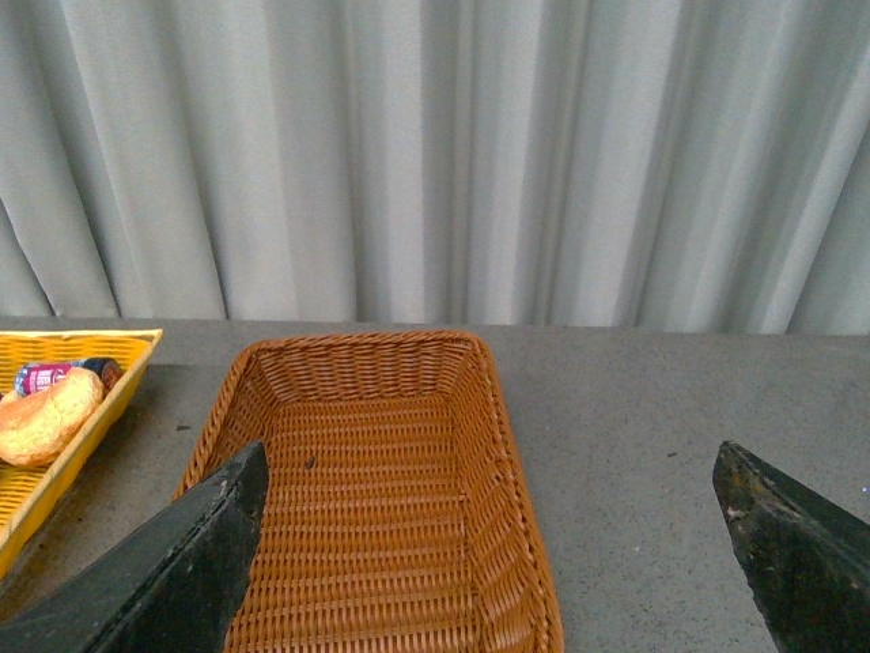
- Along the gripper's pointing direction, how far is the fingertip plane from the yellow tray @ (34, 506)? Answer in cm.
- 19.3 cm
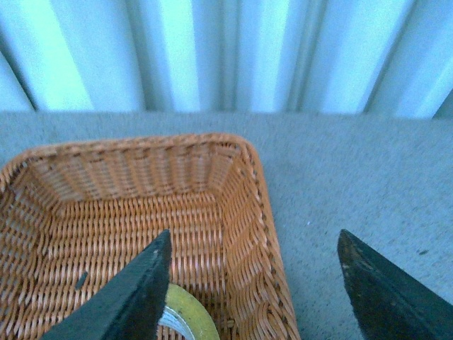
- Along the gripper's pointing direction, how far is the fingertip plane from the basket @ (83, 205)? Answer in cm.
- 16.7 cm
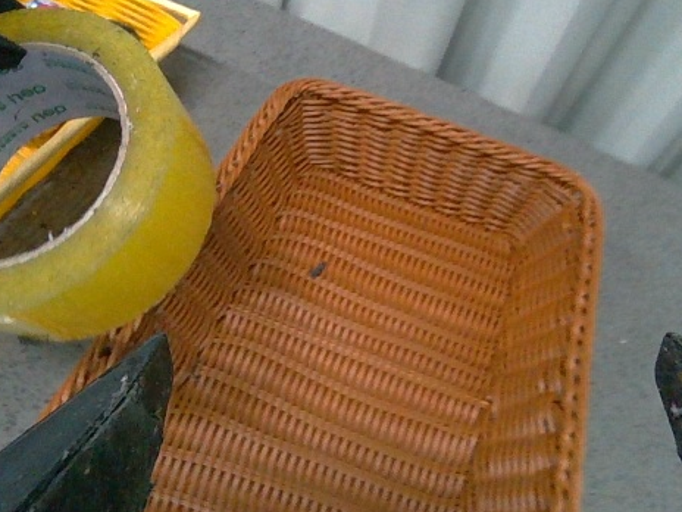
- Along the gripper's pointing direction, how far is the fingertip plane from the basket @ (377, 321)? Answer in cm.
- 21.7 cm
